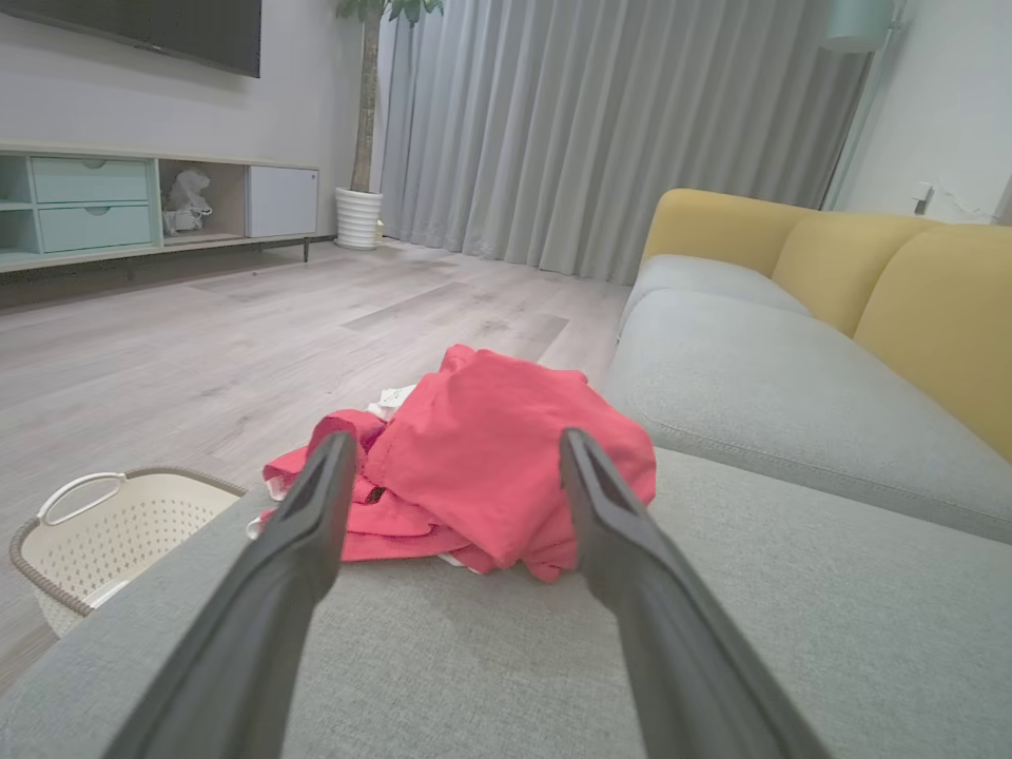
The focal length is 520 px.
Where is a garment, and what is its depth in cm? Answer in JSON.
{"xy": [484, 463], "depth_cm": 28.6}
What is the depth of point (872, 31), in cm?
239.9
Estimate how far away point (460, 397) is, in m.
0.305
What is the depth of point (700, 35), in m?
3.064
